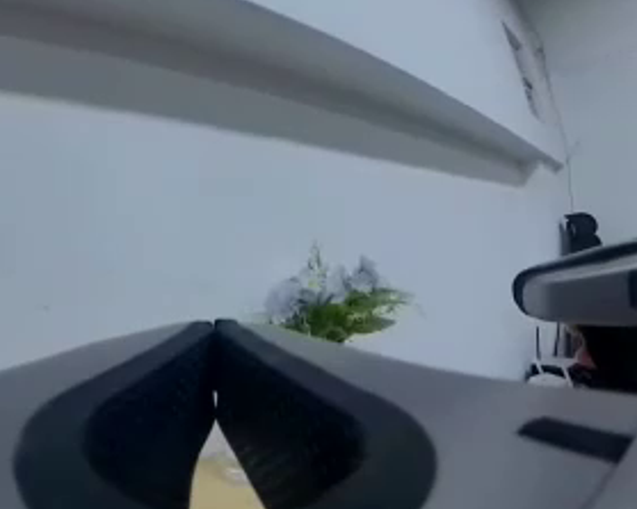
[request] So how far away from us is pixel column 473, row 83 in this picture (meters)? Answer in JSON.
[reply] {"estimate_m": 1.083}
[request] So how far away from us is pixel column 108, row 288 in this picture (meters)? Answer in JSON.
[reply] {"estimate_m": 0.443}
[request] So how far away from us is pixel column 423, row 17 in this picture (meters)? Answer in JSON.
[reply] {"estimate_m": 0.879}
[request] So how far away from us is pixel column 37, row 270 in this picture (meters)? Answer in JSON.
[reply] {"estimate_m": 0.368}
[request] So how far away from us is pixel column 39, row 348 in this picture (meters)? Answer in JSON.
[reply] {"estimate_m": 0.374}
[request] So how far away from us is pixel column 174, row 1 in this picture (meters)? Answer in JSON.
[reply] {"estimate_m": 0.389}
